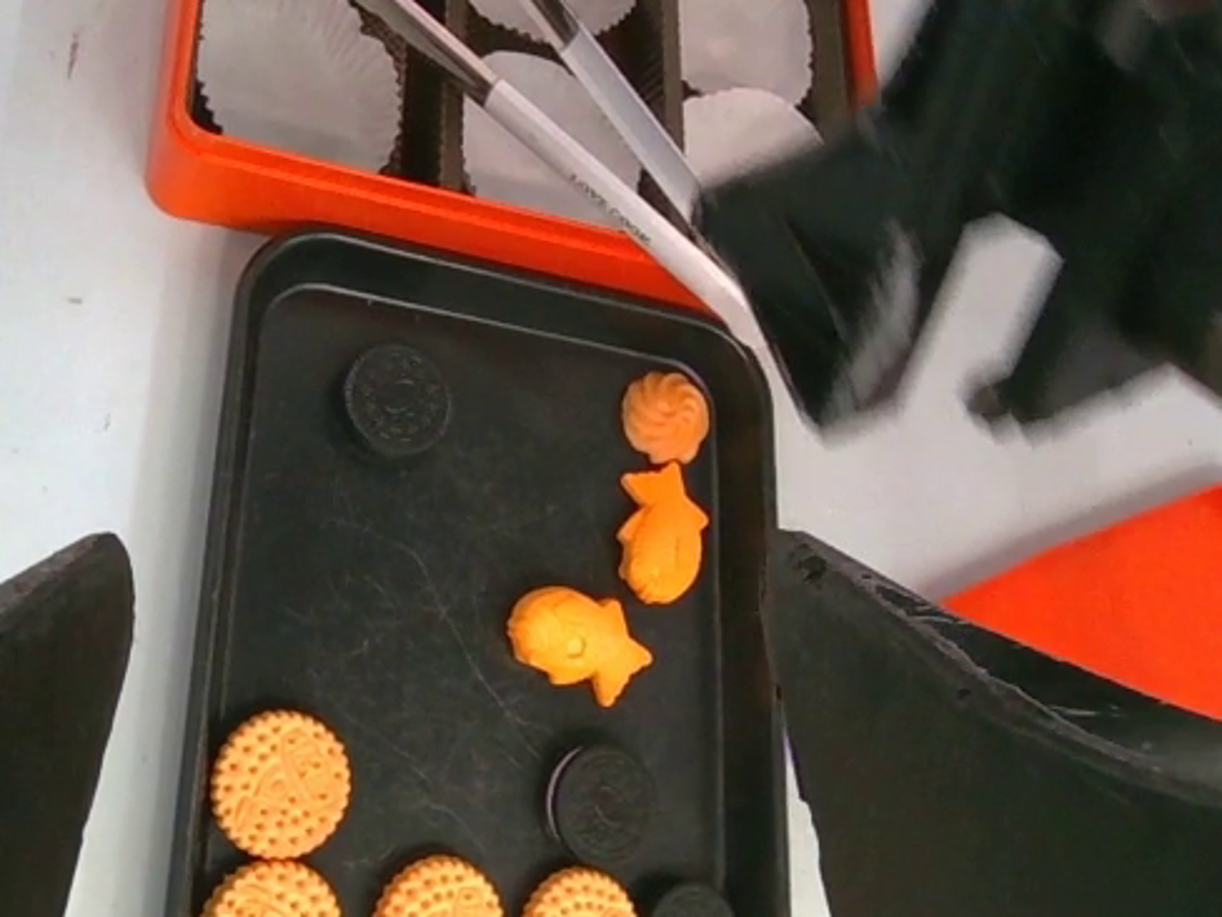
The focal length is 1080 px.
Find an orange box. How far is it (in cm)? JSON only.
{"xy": [226, 181], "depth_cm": 37.9}
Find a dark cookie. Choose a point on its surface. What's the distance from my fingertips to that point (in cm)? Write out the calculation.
Where the fingertips would meet: at (444, 559), depth ≈ 14.9 cm
Dark cookie: at (394, 394), depth ≈ 42.4 cm
Forward = object depth - fingertip depth = 42.4 - 14.9 = 27.5 cm
Right of the fingertips ≈ -2.3 cm
Down from the fingertips ≈ -3.2 cm
Distance = √(forward² + right² + down²) = √(27.5² + (-2.3)² + (-3.2)²) = 27.8 cm
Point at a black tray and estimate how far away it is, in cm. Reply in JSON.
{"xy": [381, 557], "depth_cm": 40.9}
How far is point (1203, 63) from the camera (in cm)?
16.0
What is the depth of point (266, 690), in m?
0.379
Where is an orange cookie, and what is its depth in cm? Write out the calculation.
Pixel: (276, 790)
Edges: (280, 712), (280, 858)
Span in pixels = 858 - 712 = 146 px
Actual span ≈ 4.7 cm
Distance = focal length · actual span / span in pixels = 1080 · 4.7 / 146 = 34.8 cm
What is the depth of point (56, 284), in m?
0.386
